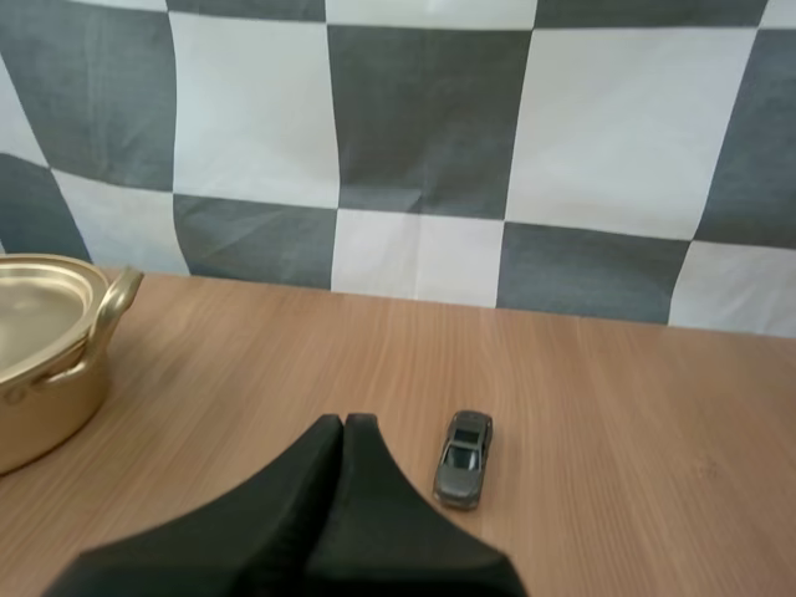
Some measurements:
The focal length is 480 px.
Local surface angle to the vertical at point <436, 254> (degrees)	21
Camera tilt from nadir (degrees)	60
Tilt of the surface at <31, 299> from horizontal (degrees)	12
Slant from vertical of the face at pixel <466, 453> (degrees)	69
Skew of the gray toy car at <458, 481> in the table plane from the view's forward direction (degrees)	16
